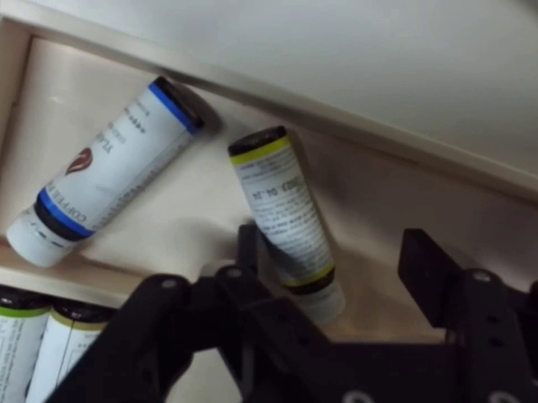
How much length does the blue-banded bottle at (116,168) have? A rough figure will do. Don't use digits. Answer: Eight centimetres
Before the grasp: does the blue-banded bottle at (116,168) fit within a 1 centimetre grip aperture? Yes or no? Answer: No
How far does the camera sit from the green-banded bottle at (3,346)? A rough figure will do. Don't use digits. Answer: Fourteen centimetres
